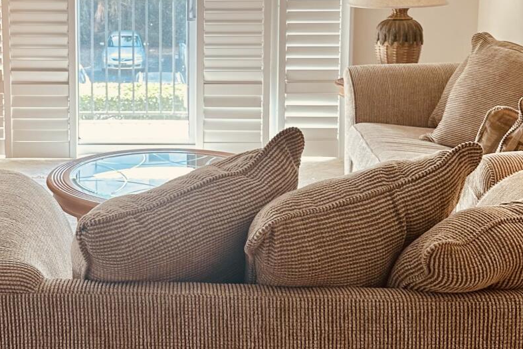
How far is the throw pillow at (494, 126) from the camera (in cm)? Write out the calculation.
Edge pixels: (514, 108), (483, 153)
Real span ≈ 17.8 cm
Span in pixels = sqrt((514 - 483)^2 + (153 - 108)^2) = 55 px
Focal length ≈ 920 px
Depth = focal length * real span / span in pixels = 920 * 17.8 / 55 = 297.7 cm
